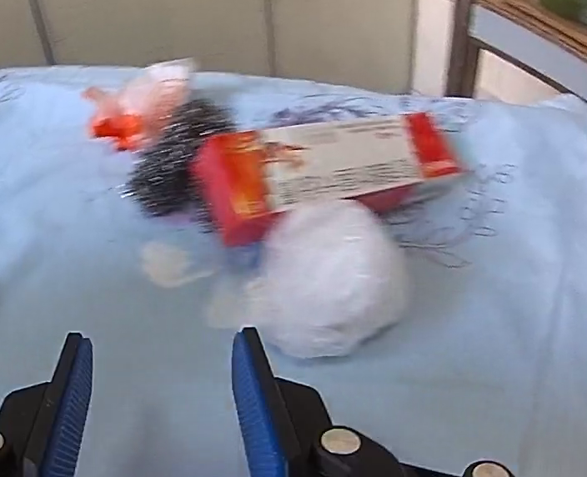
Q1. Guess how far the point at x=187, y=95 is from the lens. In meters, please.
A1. About 0.296 m.

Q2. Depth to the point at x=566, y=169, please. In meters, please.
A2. Roughly 0.276 m from the viewpoint.

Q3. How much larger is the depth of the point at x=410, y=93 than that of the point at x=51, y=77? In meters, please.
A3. Looks like 0.830 m.

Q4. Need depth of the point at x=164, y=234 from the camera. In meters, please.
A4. I'd estimate 0.258 m.

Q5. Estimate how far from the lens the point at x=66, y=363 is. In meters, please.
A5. The depth is 0.099 m.

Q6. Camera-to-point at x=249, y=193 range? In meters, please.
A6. It's 0.202 m away.

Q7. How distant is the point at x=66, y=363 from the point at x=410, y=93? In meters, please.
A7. I get 1.202 m.

